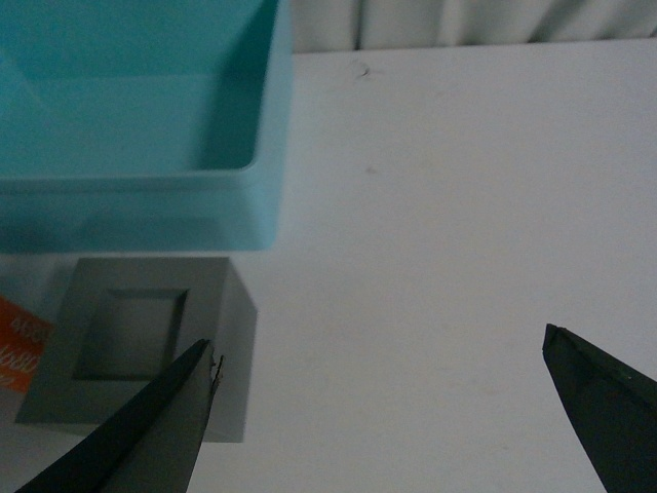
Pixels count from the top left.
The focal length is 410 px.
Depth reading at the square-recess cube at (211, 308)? 21.8 centimeters
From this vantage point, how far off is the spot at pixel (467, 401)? 26.5 centimeters
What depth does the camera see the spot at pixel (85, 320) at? 21.5 centimeters
